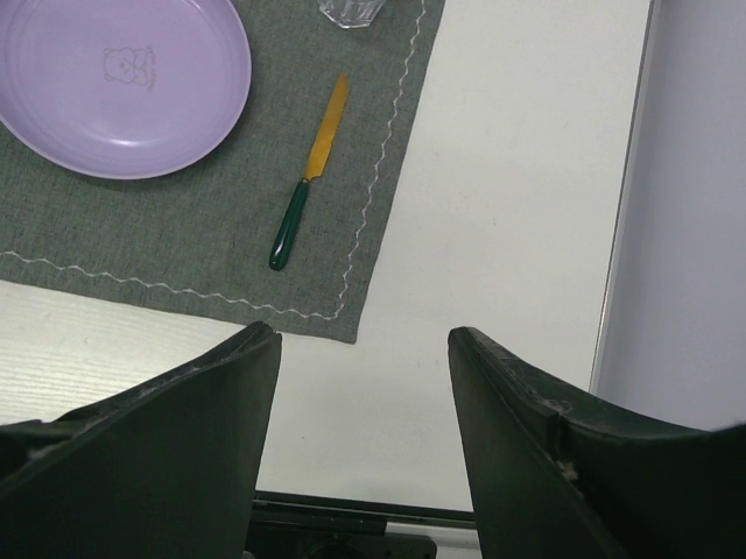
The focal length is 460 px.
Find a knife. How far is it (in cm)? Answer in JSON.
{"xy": [324, 136], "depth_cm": 42.1}
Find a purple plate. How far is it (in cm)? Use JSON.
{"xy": [120, 90], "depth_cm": 37.3}
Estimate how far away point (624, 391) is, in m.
0.503
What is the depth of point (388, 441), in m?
0.427
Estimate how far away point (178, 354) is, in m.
0.380
